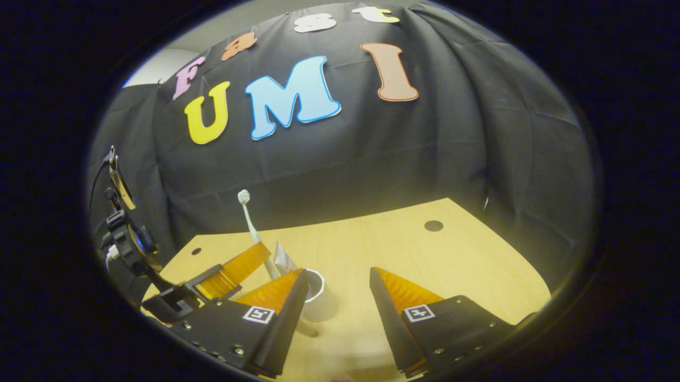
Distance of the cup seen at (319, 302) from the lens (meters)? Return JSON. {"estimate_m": 0.193}
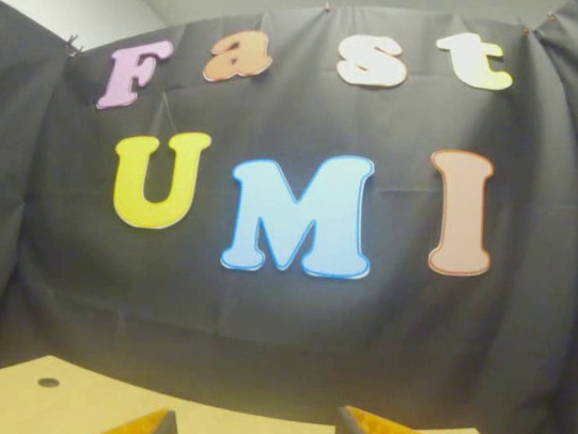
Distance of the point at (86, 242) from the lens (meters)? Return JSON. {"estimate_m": 0.875}
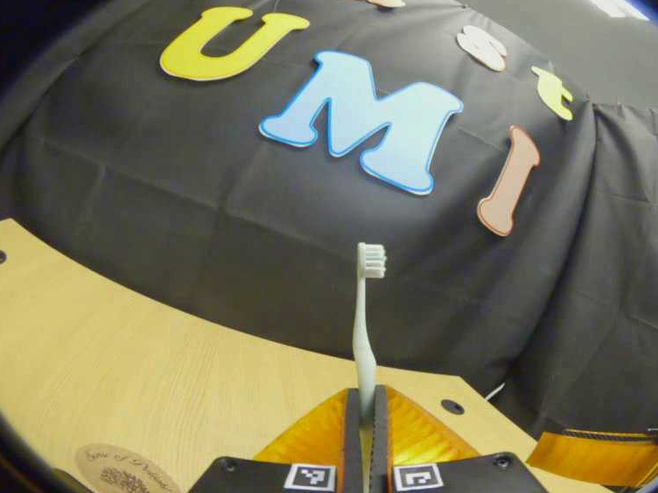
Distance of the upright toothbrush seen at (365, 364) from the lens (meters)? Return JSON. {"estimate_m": 0.136}
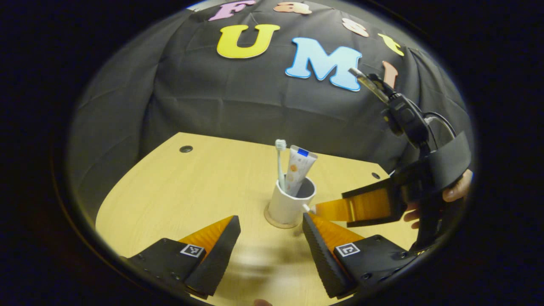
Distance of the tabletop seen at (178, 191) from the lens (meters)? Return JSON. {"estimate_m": 0.291}
